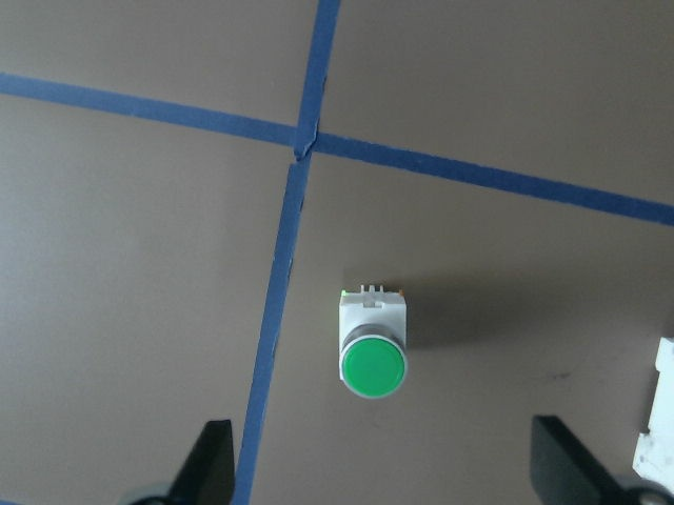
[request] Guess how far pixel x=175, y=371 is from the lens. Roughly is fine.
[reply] approx. 26 cm
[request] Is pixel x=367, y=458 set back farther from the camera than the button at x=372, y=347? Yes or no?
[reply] yes
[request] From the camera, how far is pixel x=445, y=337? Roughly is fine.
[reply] approx. 25 cm
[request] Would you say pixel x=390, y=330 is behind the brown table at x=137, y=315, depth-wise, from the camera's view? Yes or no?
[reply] no
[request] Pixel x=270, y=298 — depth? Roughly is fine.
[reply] approx. 25 cm
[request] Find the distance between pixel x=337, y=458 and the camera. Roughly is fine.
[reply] approx. 27 cm
